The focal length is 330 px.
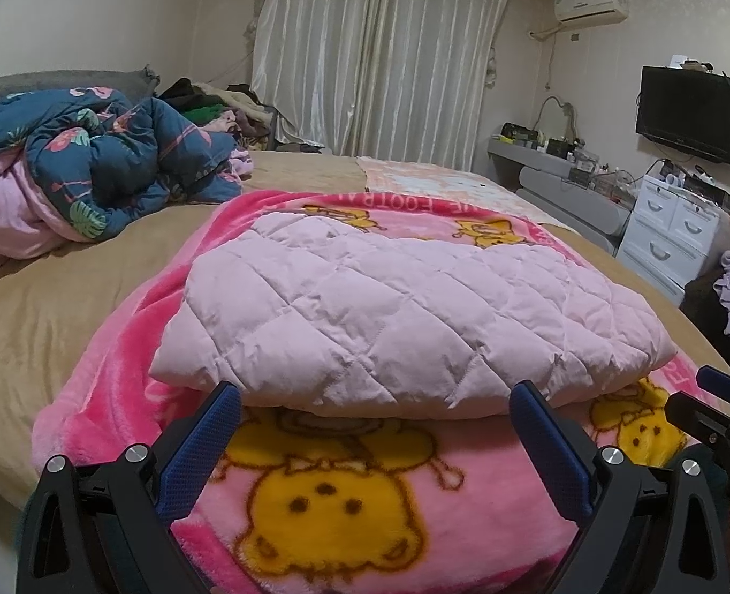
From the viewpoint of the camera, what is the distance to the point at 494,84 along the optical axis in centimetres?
250.9

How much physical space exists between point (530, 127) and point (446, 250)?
10.689 feet

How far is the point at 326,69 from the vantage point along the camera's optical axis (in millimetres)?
2363

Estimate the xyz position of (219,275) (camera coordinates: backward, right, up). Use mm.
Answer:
(-280, -133, 20)

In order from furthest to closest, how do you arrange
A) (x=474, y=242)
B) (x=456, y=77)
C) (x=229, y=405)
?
1. (x=456, y=77)
2. (x=474, y=242)
3. (x=229, y=405)

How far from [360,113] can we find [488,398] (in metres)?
2.87

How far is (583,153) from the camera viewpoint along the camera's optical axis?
1.94 meters

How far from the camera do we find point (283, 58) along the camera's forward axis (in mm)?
2255

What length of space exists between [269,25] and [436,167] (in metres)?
2.02

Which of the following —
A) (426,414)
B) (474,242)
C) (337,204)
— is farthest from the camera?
(337,204)

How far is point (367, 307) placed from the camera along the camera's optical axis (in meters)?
0.27

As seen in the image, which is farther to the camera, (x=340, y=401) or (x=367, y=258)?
(x=367, y=258)

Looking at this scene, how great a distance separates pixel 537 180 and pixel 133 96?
284.2 cm

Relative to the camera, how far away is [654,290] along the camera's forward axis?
2.160ft

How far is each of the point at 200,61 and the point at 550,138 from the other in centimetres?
320.6

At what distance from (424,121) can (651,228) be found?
2.17m

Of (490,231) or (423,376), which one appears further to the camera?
(490,231)

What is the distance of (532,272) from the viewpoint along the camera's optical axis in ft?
1.25

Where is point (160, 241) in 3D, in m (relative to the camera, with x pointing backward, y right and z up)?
(-0.620, -0.451, 0.121)

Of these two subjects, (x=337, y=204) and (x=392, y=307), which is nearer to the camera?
(x=392, y=307)

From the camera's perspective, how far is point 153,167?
723mm

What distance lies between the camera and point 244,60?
7.338 ft

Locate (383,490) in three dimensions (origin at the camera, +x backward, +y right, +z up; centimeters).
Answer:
(-23.0, 1.4, -15.5)
